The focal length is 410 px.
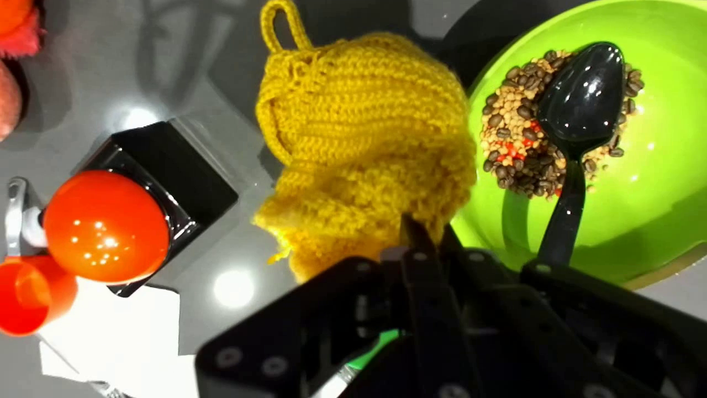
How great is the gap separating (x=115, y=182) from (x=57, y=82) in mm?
153

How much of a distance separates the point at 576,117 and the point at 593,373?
10.22 inches

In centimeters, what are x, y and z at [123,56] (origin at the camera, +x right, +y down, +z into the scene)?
(-19.5, -12.1, 34.3)

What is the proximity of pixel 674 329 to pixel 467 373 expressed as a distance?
59 mm

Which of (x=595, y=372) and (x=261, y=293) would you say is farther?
(x=261, y=293)

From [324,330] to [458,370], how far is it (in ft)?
0.127

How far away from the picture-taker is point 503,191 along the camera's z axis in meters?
0.330

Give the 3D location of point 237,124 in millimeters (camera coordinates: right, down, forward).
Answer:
(-101, -65, 351)

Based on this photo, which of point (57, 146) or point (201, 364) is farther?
point (57, 146)

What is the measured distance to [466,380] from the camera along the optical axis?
7.1 centimetres

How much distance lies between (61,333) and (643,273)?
57.0 centimetres

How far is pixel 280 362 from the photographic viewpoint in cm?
8.6

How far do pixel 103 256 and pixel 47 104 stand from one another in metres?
0.188

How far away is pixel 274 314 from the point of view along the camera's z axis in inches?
3.87

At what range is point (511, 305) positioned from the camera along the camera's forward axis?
96 millimetres

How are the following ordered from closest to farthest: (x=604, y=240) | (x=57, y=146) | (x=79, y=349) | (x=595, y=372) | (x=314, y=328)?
(x=595, y=372) < (x=314, y=328) < (x=604, y=240) < (x=57, y=146) < (x=79, y=349)

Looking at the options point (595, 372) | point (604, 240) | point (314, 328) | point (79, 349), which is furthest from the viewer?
point (79, 349)

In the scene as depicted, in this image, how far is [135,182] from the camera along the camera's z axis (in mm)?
289

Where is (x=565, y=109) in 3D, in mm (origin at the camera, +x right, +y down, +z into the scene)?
(150, -64, 287)

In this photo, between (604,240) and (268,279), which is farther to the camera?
(268,279)

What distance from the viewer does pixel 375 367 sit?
8.6 centimetres

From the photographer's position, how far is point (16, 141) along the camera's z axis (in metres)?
0.379

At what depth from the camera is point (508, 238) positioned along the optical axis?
1.100 ft
